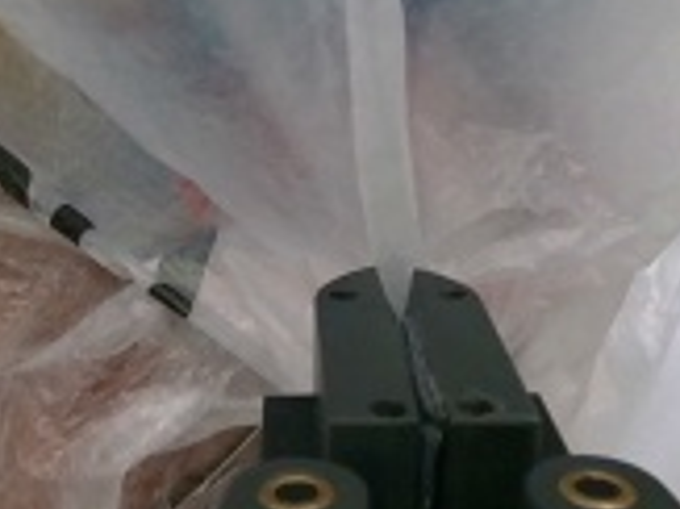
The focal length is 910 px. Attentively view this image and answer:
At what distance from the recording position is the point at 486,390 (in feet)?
0.264

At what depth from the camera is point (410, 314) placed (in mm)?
98

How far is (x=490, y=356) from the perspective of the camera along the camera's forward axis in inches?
3.41

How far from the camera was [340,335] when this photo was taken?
0.092m

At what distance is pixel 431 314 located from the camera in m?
0.096

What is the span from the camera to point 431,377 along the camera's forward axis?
0.083 metres
